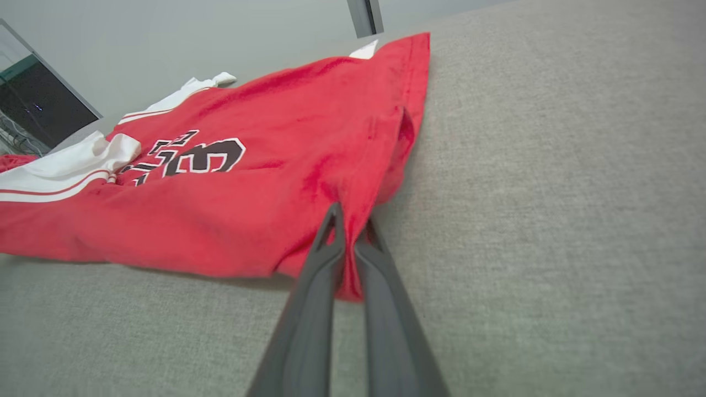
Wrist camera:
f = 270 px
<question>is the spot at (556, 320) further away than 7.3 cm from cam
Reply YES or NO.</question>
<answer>YES</answer>
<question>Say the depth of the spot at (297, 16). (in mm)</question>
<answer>~602 mm</answer>
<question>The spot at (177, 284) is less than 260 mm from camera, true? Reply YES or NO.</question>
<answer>YES</answer>
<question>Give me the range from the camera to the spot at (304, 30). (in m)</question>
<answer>~0.623 m</answer>
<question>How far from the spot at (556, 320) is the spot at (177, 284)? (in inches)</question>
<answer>~7.6 in</answer>
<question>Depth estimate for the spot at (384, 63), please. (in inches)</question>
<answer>~8.4 in</answer>
